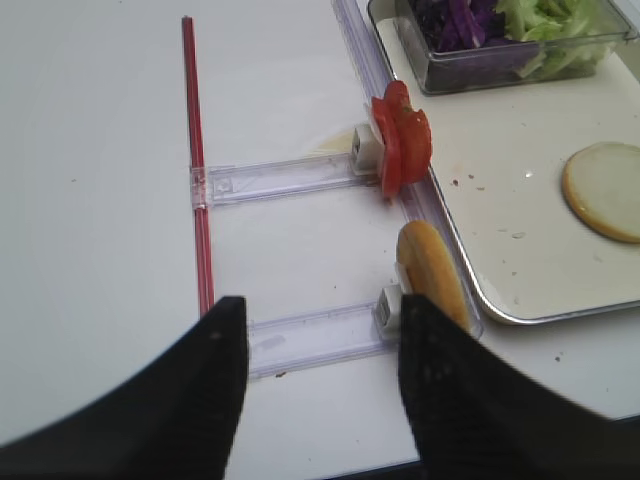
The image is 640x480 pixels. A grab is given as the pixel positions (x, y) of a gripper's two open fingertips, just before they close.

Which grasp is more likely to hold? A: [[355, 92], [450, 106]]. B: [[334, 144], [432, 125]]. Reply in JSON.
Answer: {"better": "B", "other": "off_balance"}

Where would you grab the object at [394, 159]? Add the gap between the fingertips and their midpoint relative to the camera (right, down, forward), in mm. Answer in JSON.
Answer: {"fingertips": [[337, 128], [441, 146]], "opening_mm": 82, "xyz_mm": [53, -63, 385]}

